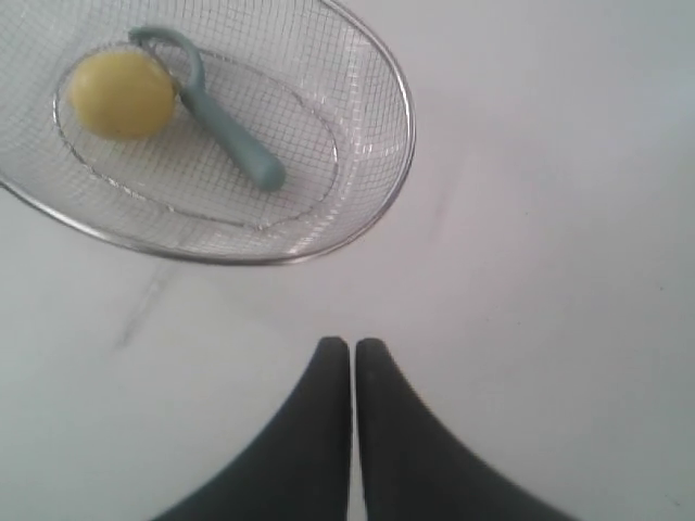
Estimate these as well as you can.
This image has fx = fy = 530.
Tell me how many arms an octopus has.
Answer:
An octopus has eight arms.
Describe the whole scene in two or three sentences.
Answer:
A wire mesh basket sits on a plain, pale surface, partly cut off at the upper left. Inside it are a rounded yellow object that looks like a lemon and a blue-green tool with a curved end. The dark fingers of a gripper reach in from the bottom edge, and the rest of the surface is mostly empty.
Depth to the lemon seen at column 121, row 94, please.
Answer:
34.7 cm
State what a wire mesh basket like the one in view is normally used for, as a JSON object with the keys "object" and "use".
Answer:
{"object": "wire mesh basket", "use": "holding, draining or rinsing food and small items"}
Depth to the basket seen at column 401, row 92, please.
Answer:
34.7 cm
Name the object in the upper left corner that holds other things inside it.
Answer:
It is a round wire mesh basket with a metal rim.
